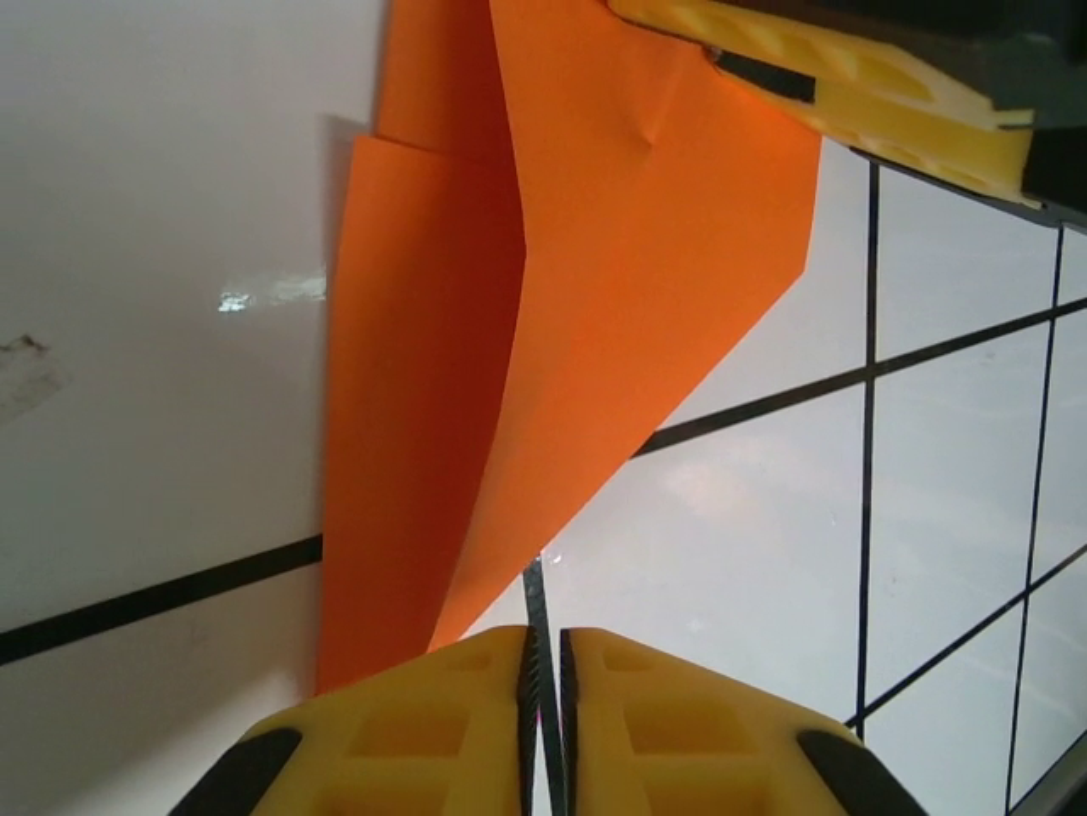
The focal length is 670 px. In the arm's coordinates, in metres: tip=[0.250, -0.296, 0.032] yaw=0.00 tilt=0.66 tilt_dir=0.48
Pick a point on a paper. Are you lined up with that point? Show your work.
Paper: pixel (561, 306)
Going straight down, the gripper lands at: (473, 598)
Offset right in the image ≈ 0.016 m
Offset up in the image ≈ 0.048 m
Image right, in the arm's axes = (cos(yaw), sin(yaw)) = (cos(0.00), sin(0.00)) = (1.000, 0.000)
Image up, in the arm's axes = (-sin(yaw), cos(yaw)) = (0.000, 1.000)
Move = offset right × image right + offset up × image up = 0.016 × (1.000, 0.000) + 0.048 × (0.000, 1.000) = (0.016, 0.048) m
Goal = tip + move = (0.250, -0.296) + (0.016, 0.048) = (0.266, -0.248) m
Length of the move = √(0.016² + 0.048²) = 0.051 m
Lined up (within 0.02 m)? 0.051 ≥ 0.02, so no
